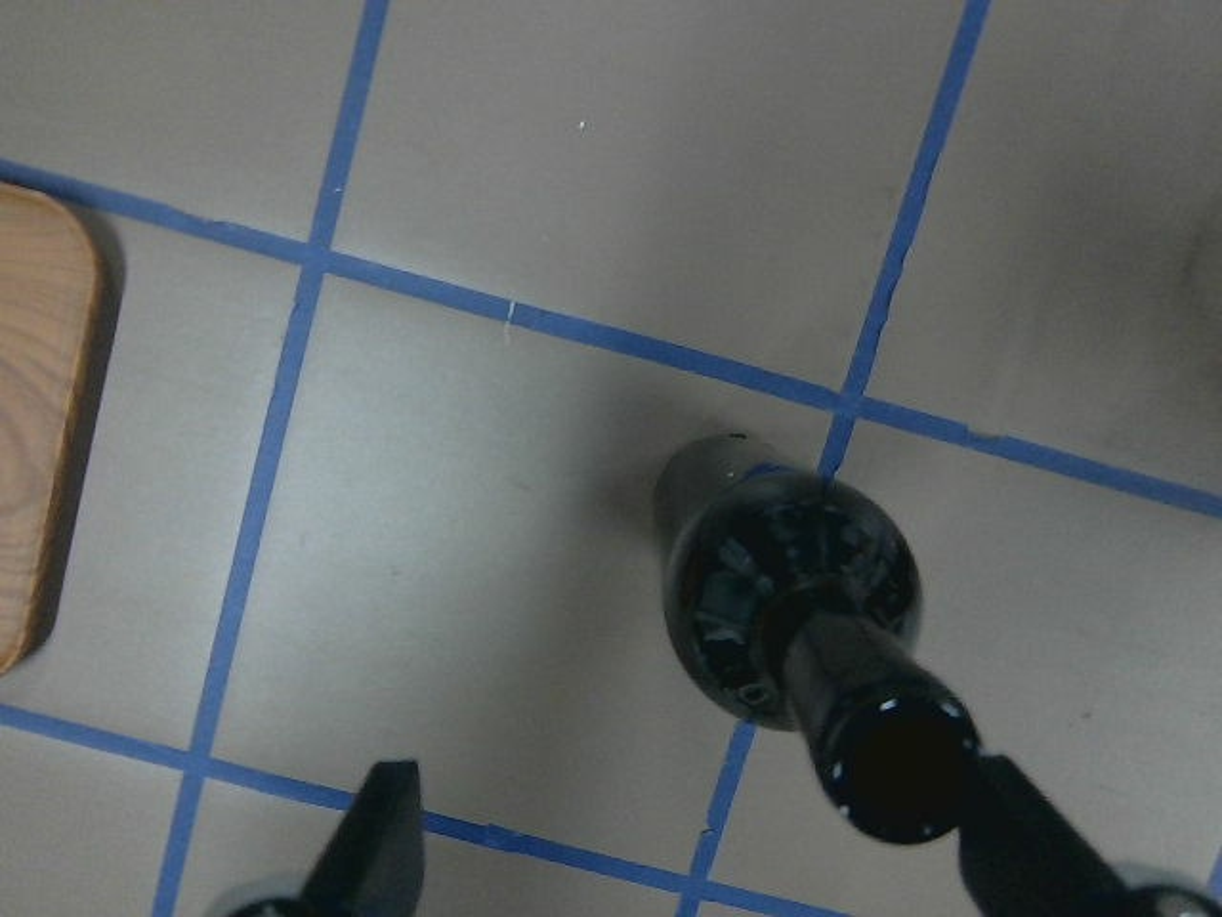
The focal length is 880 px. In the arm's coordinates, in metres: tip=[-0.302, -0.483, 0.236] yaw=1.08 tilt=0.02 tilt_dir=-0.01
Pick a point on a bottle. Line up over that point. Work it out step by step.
Bottle: pixel (791, 587)
Where the gripper would land: (639, 524)
Error right in the image ≈ 0.031 m
Error up in the image ≈ 0.019 m, after correcting for the viewing angle (in raw pixels, the point is below the landing spot)
Image right, in the arm's axes = (cos(yaw), sin(yaw)) = (cos(1.08), sin(1.08)) = (0.471, 0.882)
Image up, in the arm's axes = (-sin(yaw), cos(yaw)) = (-0.882, 0.471)
Move = error right × image right + error up × image up = 0.031 × (0.471, 0.882) + 0.019 × (-0.882, 0.471) = (-0.002, 0.036) m
New position = tip + move = (-0.302, -0.483) + (-0.002, 0.036) = (-0.304, -0.447) m
Length of the move = √((-0.002)² + 0.036²) = 0.036 m
Already lined up (within 0.02 m)? 0.036 ≥ 0.02, so no
